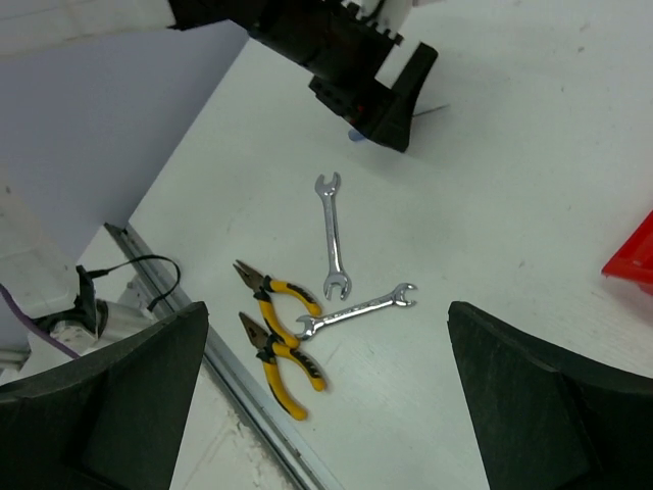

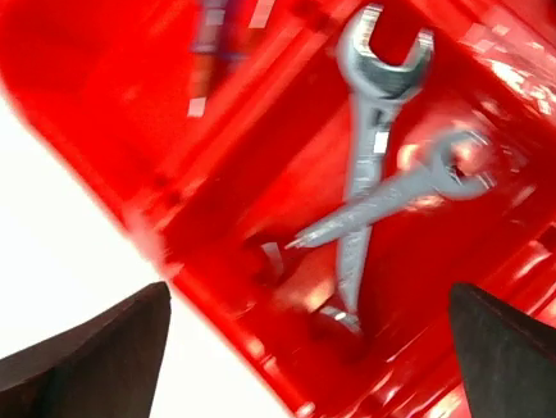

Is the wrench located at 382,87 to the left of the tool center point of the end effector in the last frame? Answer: no
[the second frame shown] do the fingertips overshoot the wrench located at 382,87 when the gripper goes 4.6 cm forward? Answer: no
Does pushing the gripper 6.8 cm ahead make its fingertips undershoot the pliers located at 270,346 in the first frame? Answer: yes
